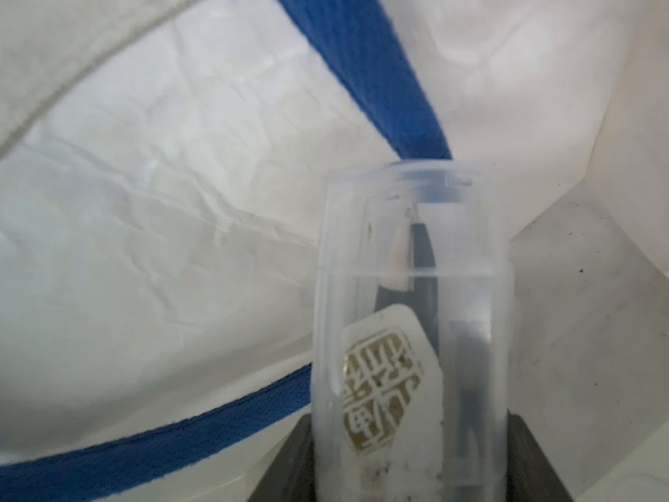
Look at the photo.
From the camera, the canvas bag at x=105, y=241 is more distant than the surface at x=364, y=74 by 4 centimetres.
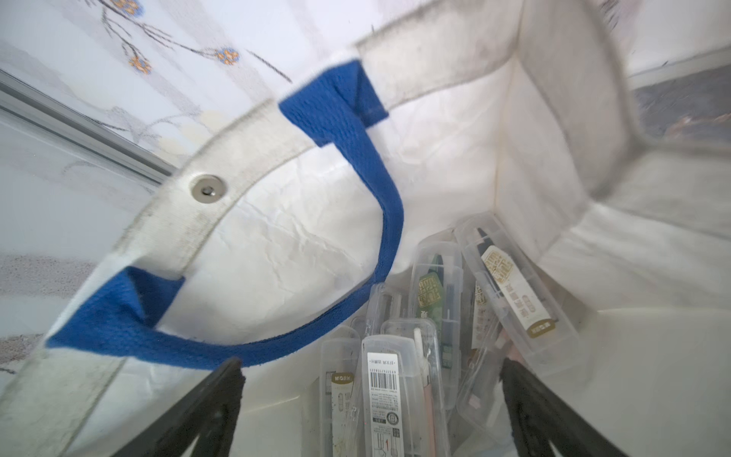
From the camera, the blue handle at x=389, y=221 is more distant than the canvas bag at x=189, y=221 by 6 centimetres.
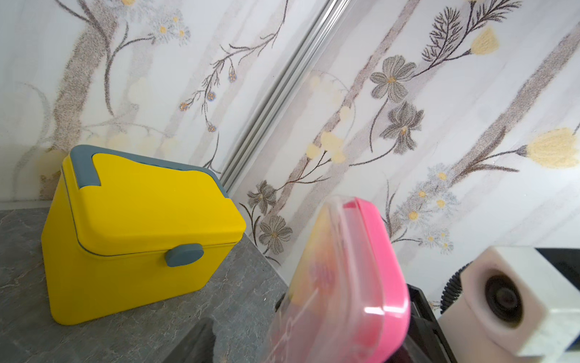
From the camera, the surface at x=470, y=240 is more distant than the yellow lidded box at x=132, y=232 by 23 centimetres.
